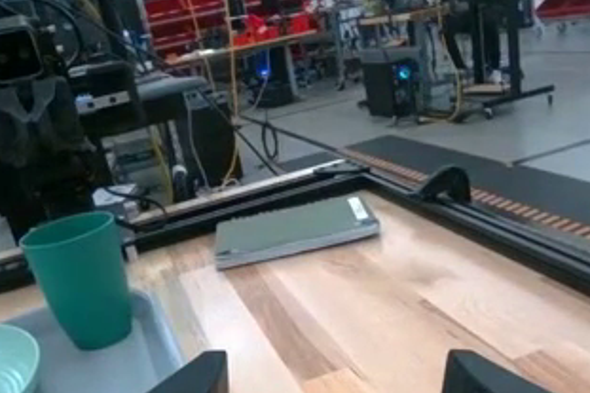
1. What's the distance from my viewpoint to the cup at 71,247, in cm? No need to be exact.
Around 49 centimetres.
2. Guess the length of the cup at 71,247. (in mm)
Best guess, 122 millimetres.
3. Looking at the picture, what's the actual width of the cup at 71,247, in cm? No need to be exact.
Best guess: 7 centimetres.
